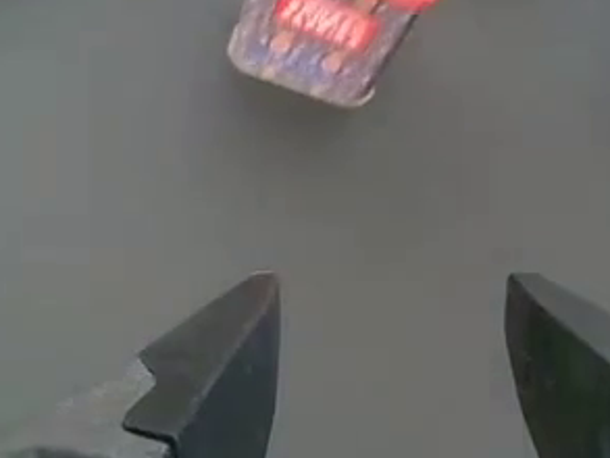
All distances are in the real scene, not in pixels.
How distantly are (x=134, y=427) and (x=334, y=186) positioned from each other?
9.05 inches

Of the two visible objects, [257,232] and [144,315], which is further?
[257,232]

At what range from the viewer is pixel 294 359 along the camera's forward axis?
10.22 inches

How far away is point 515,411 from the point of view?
275 mm

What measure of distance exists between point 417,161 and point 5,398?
7.40 inches

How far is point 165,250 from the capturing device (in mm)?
261

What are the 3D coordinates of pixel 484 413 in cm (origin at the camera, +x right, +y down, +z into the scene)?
(7.2, 7.3, 27.1)

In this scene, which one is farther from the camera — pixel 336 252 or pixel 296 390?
pixel 336 252

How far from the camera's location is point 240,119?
11.28 inches

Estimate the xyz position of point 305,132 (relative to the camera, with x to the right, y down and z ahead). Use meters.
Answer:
(0.000, -0.042, 0.292)

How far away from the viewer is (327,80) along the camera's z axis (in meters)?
0.286

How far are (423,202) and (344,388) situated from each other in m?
0.088

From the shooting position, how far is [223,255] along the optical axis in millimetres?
265

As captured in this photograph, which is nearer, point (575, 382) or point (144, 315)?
point (575, 382)

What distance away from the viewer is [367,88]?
0.955 ft

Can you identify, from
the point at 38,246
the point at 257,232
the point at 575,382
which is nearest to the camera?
the point at 575,382

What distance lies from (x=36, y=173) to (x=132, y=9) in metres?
0.086

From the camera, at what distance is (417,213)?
293 millimetres

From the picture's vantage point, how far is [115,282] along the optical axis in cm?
25.2

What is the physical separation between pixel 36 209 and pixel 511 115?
21.8cm

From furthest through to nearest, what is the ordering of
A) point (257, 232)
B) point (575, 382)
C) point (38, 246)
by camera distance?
point (257, 232)
point (38, 246)
point (575, 382)

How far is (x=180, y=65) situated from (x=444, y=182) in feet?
0.416

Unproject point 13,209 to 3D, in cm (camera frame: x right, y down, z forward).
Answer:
(-10.7, -0.8, 25.1)
